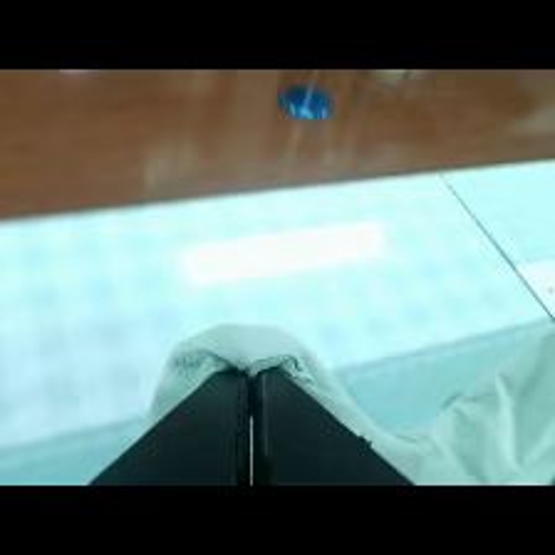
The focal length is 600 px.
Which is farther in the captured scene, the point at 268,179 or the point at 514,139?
the point at 514,139

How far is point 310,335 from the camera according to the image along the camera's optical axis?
866mm

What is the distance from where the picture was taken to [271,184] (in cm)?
105.2

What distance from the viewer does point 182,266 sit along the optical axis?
0.895m

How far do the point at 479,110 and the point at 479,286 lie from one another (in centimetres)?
55.9

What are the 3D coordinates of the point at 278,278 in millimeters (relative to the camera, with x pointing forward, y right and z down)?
(920, 31, -13)

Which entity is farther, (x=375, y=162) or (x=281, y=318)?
(x=375, y=162)

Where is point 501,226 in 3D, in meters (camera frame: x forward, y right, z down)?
(1.120, 0.458, -0.114)

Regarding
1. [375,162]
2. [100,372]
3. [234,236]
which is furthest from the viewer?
[375,162]

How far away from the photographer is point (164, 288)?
0.862 meters

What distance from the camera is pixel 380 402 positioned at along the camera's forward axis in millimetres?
821

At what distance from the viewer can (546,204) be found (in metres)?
1.193

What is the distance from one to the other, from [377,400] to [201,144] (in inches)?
21.94

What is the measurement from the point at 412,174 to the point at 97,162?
59.0cm

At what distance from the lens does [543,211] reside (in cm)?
117.7

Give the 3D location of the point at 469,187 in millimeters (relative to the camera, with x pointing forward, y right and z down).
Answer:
(1173, 417, -197)

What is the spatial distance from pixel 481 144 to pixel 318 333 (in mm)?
675

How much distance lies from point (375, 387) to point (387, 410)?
0.036m

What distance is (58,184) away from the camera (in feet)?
3.103

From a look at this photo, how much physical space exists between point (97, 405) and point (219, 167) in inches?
19.58

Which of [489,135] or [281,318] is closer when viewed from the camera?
[281,318]

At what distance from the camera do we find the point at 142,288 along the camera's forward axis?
85.4 cm

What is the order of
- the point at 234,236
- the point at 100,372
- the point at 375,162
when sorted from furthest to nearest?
the point at 375,162 → the point at 234,236 → the point at 100,372
